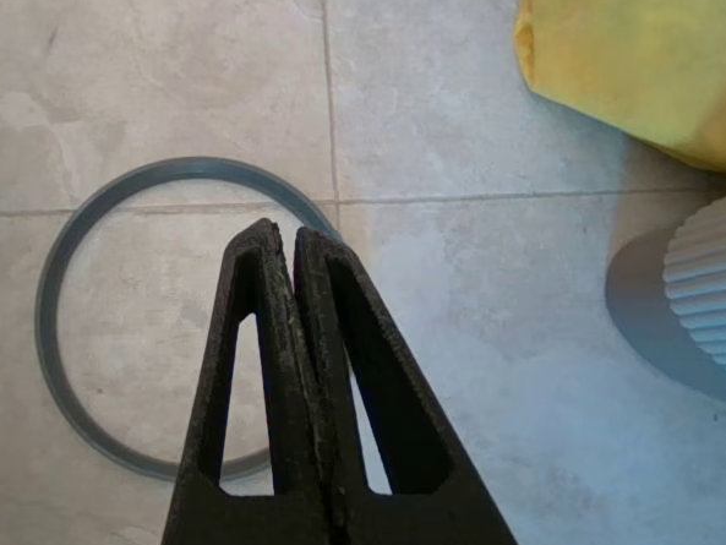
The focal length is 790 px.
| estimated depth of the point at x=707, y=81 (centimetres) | 55.5 |
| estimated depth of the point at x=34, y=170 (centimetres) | 61.5 |
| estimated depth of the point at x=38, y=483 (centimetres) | 58.4 |
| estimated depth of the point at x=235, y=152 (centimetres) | 64.3 |
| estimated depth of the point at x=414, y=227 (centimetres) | 65.5 |
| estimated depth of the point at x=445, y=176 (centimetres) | 66.5 |
